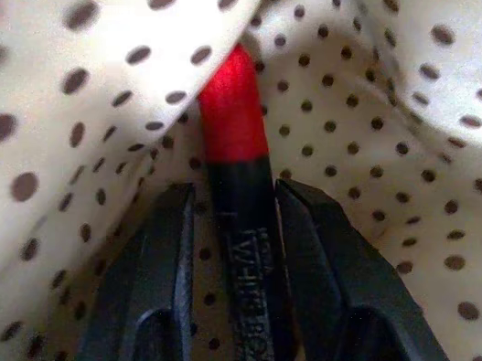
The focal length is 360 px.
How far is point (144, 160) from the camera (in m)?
0.101
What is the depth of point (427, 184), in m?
0.105
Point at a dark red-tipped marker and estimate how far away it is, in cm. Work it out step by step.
Pixel: (236, 146)
Opposite edges: (215, 219), (274, 211)
Size in pixels = √((274 - 215)² + (219 - 211)²) = 60 px
True size ≈ 1.6 cm
Distance from the camera = focal length · true size / size in pixels = 360 · 1.6 / 60 = 9.6 cm
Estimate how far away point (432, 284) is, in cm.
9.1
